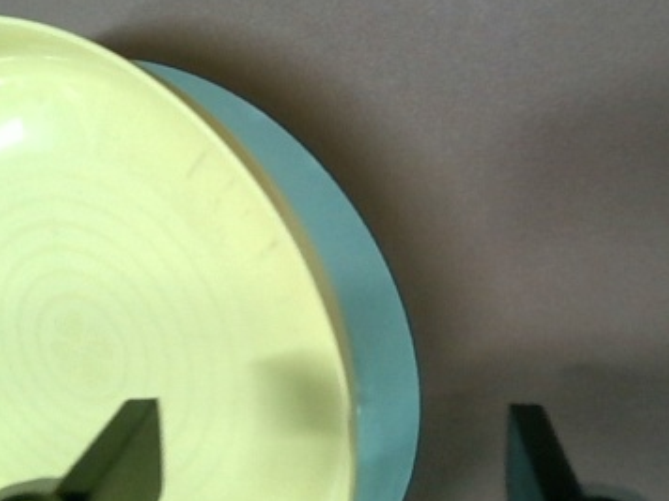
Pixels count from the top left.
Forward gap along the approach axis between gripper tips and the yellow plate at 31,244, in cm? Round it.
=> 5 cm
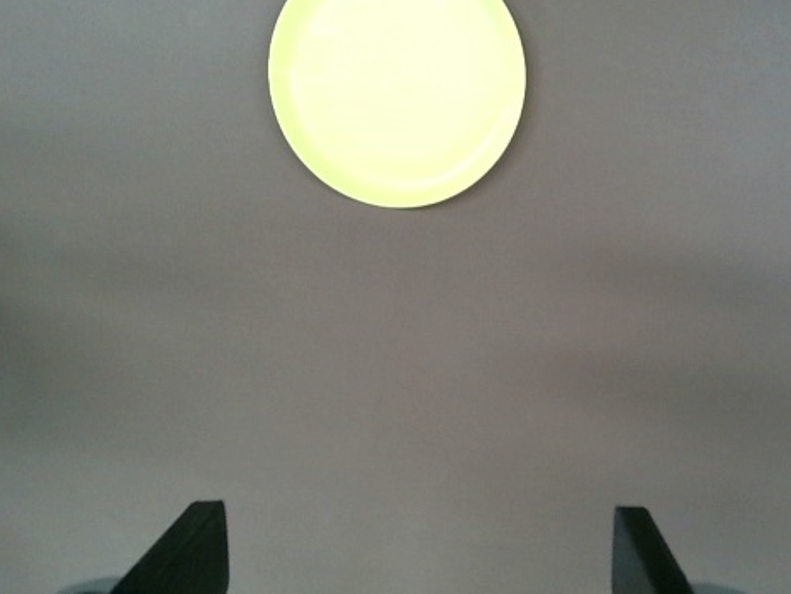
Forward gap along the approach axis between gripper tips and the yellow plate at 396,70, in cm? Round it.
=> 34 cm
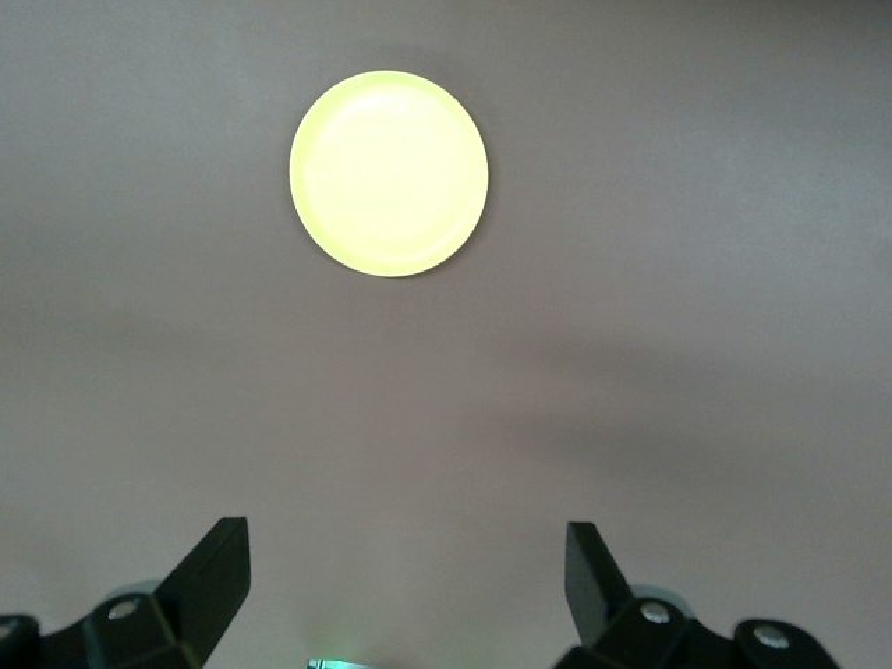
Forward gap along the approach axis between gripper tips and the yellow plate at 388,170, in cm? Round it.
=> 37 cm
